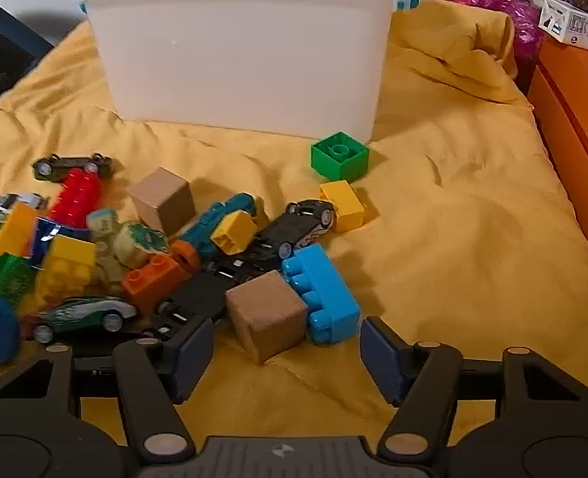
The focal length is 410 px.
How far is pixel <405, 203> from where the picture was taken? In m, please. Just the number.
0.277

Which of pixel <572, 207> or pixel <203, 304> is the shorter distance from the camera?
pixel <203, 304>

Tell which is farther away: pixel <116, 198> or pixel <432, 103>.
pixel <432, 103>

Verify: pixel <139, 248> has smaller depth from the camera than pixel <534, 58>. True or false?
true

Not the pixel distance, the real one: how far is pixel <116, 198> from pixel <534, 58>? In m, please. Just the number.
0.482

